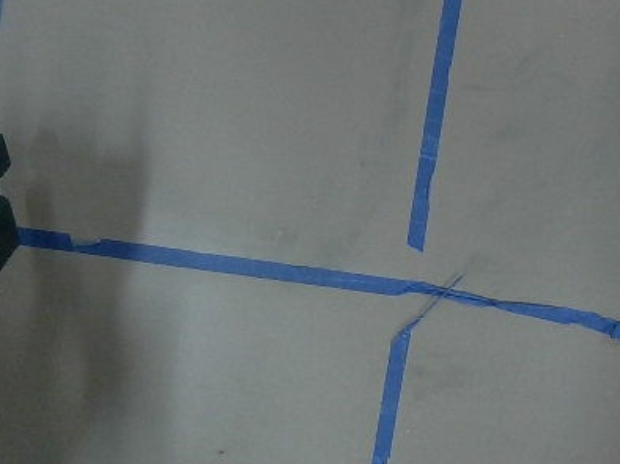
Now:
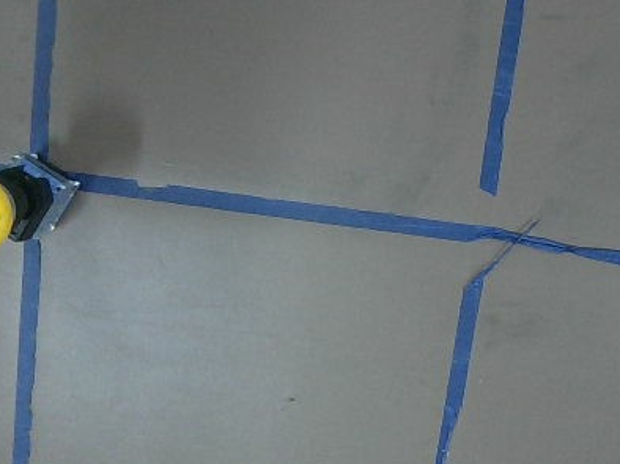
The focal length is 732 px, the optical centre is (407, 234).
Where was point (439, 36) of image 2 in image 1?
[370, 103]
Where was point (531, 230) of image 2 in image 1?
[455, 285]
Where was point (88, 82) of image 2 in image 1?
[25, 138]
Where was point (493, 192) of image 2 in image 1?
[420, 248]
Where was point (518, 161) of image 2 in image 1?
[443, 219]
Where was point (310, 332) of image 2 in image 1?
[241, 384]
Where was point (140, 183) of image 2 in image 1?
[75, 237]
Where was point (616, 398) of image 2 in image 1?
[536, 446]
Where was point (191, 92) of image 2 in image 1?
[128, 149]
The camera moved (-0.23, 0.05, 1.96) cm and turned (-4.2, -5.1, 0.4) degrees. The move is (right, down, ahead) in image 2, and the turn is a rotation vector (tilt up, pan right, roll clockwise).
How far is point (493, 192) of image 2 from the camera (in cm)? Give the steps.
In image 1: (420, 248)
Lens distortion: small
Without the rotation = (420, 248) rotated by (4.2, 5.1, -0.4) degrees = (485, 194)
Shift in x = 485 − 493 = -8 px, too small to triangulate
Depth ≈ 40.3 cm
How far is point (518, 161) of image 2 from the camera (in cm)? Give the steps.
In image 1: (443, 219)
Lens distortion: small
Without the rotation = (443, 219) rotated by (4.2, 5.1, -0.4) degrees = (509, 164)
Shift in x = 509 − 518 = -9 px, too small to triangulate
Depth ≈ 40.0 cm
